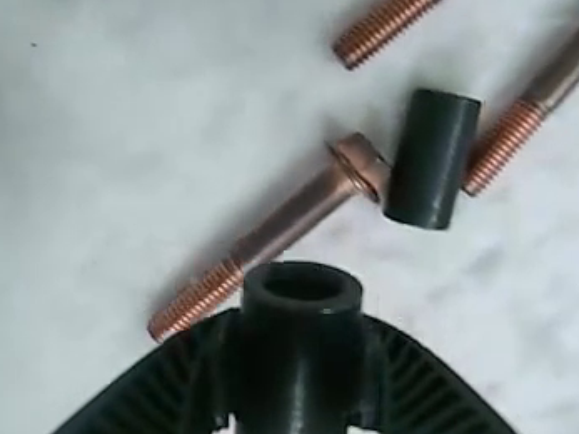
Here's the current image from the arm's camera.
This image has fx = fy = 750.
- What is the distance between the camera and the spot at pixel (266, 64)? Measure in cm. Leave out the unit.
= 19.1
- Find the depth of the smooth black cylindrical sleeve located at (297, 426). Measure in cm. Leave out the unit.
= 12.2
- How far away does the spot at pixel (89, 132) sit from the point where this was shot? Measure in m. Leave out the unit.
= 0.189
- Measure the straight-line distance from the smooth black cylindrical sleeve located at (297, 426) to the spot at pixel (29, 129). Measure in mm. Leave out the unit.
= 108
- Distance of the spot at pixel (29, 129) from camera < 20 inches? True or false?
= True
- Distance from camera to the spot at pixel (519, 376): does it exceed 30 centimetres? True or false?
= False
